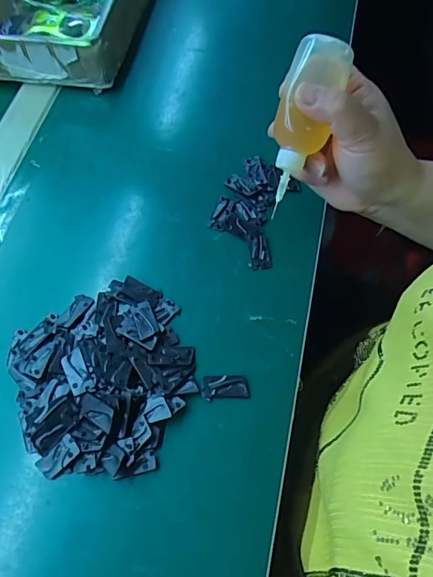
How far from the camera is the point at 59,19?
1.558ft

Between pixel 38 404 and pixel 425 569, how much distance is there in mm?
262

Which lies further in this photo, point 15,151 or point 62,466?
point 15,151

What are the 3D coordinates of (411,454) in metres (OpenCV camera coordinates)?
(0.089, 0.075, 0.204)

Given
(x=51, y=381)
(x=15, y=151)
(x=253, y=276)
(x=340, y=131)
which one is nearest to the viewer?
(x=340, y=131)

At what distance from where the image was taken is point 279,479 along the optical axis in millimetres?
317

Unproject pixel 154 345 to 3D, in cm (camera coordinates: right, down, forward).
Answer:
(-4.8, 4.4, 34.5)

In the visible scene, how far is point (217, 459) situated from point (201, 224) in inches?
7.87

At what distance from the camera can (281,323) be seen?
0.36 meters

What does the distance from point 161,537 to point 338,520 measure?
0.434ft

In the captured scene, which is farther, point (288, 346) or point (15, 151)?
point (15, 151)

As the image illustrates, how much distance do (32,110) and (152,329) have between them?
0.898ft

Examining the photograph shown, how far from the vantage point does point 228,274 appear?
38.2cm

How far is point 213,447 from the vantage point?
0.33m

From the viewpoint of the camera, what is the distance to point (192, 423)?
330 mm

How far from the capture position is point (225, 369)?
348 mm

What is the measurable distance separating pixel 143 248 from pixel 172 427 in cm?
15.7

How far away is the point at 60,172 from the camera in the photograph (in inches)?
17.17

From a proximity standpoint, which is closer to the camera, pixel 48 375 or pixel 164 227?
pixel 48 375

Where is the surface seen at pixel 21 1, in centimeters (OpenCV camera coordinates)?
(-21.0, -31.0, 48.5)

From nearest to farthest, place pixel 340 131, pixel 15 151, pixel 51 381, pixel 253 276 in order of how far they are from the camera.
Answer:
pixel 340 131 → pixel 51 381 → pixel 253 276 → pixel 15 151

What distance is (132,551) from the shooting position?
29.5cm

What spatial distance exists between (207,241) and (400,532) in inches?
10.49
